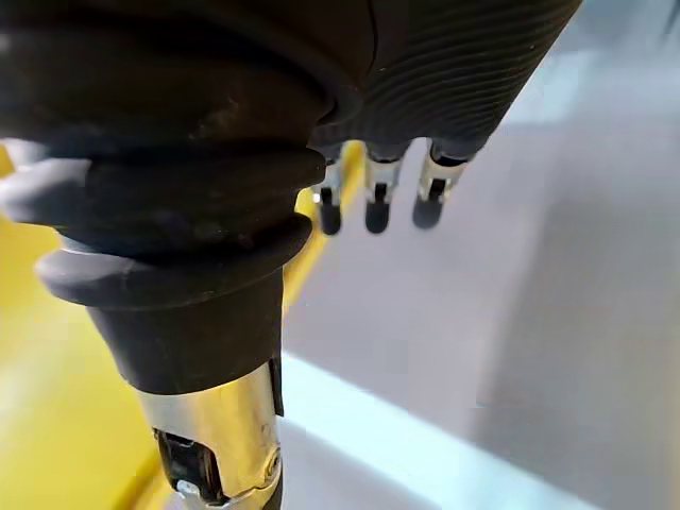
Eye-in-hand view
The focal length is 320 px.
> Estimate, in the real 3D scene, the distance from the spot at (x=265, y=380) to the spot at (x=442, y=174). Use metres. Tell me briefly.
Looks like 0.115 m.
> Between the spot at (x=347, y=89) and the spot at (x=241, y=492), which is at greater depth? Tell me briefly.
The spot at (x=241, y=492) is the more distant one.
> Is the spot at (x=72, y=245) set back farther from the camera than the spot at (x=242, y=435)?
no
> Which sits further from the lens, the spot at (x=442, y=174) or the spot at (x=265, y=380)? Tell me briefly.
I think the spot at (x=442, y=174).
> How far away does the spot at (x=427, y=73) sit from the point where this was shot in metres? Tell me briefly.
Roughly 0.071 m.
